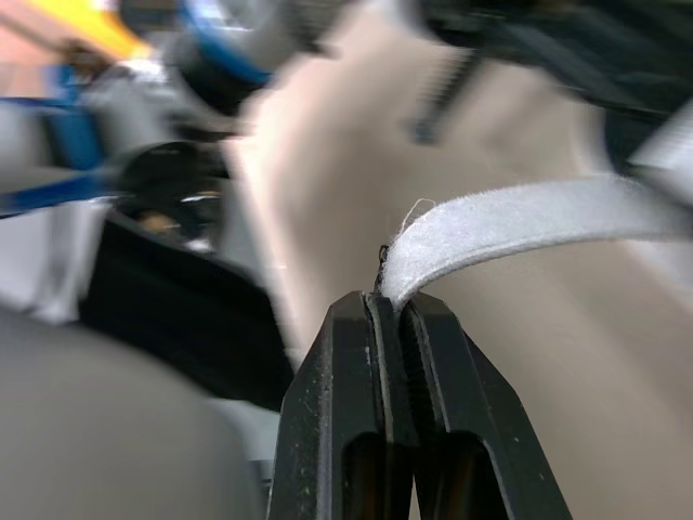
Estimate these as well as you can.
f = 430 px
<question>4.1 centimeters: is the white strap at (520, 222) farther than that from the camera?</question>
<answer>yes</answer>
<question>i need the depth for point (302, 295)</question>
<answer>~25.4 centimeters</answer>
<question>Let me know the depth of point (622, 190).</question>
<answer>~7.9 centimeters</answer>
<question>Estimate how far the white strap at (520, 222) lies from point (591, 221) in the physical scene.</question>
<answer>~1.3 centimeters</answer>
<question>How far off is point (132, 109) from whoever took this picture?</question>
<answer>~22.9 centimeters</answer>
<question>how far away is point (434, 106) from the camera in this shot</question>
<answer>~15.6 centimeters</answer>
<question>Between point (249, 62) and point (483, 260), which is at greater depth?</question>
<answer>point (249, 62)</answer>
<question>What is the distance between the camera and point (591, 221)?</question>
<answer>~7.4 centimeters</answer>
